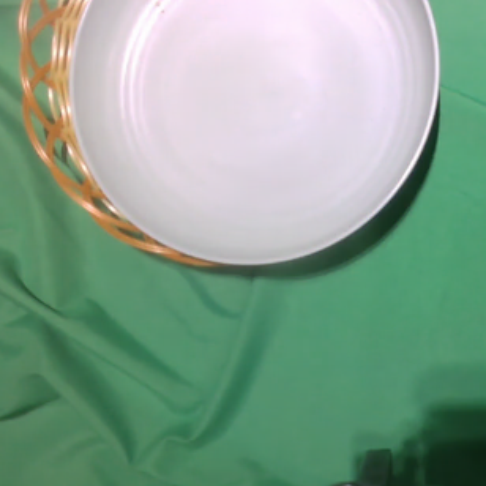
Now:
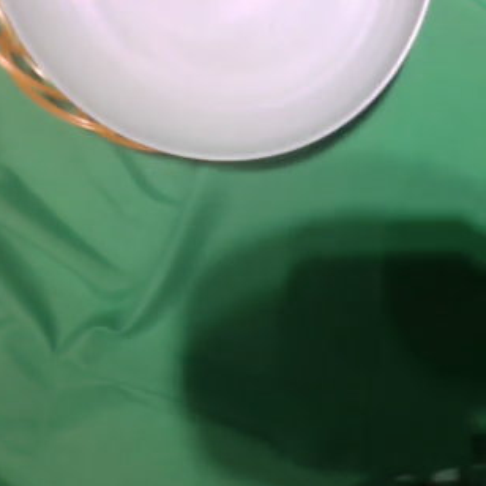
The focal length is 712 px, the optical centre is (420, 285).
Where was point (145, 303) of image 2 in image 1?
[213, 412]
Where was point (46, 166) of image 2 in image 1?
[125, 295]
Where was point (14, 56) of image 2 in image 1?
[95, 199]
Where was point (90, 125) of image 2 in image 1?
[159, 249]
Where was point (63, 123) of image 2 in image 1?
[138, 253]
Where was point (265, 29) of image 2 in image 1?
[303, 152]
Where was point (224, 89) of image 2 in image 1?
[271, 206]
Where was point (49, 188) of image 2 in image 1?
[128, 314]
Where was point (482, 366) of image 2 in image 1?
out of view
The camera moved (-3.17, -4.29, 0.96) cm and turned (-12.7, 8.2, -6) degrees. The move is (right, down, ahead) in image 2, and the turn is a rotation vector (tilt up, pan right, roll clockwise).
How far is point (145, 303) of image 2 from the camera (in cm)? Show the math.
Match in image 1: (213, 412)
Lens distortion: small
With the camera's turn undone = (213, 412) rotated by (12.7, -8.2, 6) degrees = (95, 227)
Shift in y = 227 - 303 = -76 px
Pixels from centre = 227 - 285 = -58 px
Depth = (focal length · move down - pixels from centre · move ahead) / shift = (712 · (-4.29) - (-58) · 0.96) / (-76) = (-3054.48 - (-55.68)) / (-76) = -2998.8 / (-76) = 39.5 cm
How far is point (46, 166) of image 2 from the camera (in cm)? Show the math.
Match in image 1: (125, 295)
Lens distortion: small
With the camera's turn undone = (125, 295) rotated by (12.7, -8.2, 6) degrees = (-4, 89)
Shift in y = 89 - 166 = -77 px
Pixels from centre = 89 - 285 = -196 px
Depth = (focal length · move down - pixels from centre · move ahead) / shift = (712 · (-4.29) - (-196) · 0.96) / (-77) = (-3054.48 - (-188.16)) / (-77) = -2866.32 / (-77) = 37.2 cm
